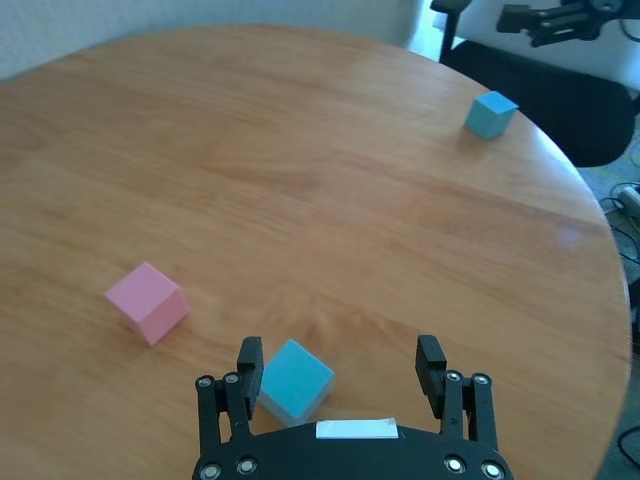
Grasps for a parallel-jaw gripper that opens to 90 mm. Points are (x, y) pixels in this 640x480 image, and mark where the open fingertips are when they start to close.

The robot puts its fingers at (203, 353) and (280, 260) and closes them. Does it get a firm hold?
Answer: No

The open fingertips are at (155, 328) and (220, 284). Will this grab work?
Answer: No

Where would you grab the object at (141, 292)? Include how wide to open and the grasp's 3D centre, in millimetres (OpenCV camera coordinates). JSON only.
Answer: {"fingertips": [[93, 355], [206, 273]], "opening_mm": 80, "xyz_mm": [-100, 42, 243]}

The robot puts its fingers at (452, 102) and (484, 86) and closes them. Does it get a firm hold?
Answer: No

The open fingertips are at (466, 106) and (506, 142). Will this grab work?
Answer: Yes

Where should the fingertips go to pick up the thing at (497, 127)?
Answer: [[456, 112], [519, 134]]

